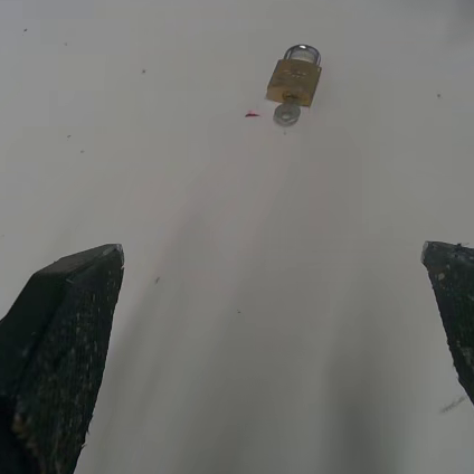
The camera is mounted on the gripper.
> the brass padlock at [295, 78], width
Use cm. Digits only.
2.3
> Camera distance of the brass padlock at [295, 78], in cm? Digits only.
22.4
